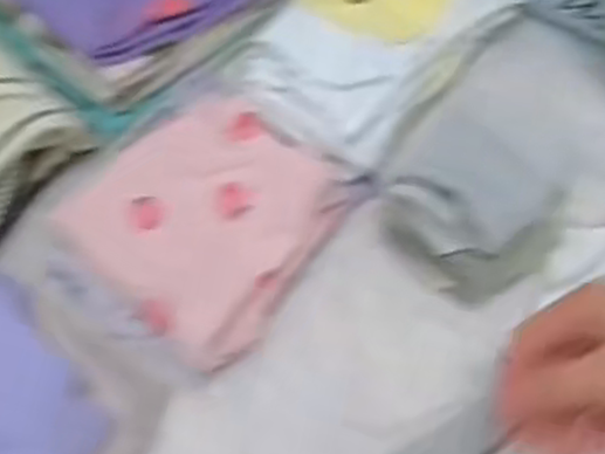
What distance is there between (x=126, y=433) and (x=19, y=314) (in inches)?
4.19

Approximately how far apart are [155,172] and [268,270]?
0.114 m

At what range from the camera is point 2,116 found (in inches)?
22.93

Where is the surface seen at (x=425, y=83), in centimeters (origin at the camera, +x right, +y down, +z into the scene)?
(9.7, -11.3, 67.9)

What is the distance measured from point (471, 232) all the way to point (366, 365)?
12.1 cm

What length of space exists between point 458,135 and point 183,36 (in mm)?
228

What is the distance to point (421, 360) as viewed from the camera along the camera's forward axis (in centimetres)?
61.1

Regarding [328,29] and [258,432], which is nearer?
[258,432]

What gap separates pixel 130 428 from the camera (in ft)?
1.871

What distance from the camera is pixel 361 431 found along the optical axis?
0.583 m

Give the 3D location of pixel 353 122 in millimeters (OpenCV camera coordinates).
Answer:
(37, -76, 624)

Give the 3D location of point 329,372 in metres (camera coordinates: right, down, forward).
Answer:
(0.019, 0.102, 0.604)

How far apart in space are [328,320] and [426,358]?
0.247ft

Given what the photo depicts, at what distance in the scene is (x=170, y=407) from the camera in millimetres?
583

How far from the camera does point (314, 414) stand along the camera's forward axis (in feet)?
1.930

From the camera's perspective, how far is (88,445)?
21.86 inches

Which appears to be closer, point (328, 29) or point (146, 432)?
point (146, 432)

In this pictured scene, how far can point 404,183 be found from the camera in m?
0.592

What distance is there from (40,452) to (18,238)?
17.1 cm

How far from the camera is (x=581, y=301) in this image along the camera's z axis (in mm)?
386
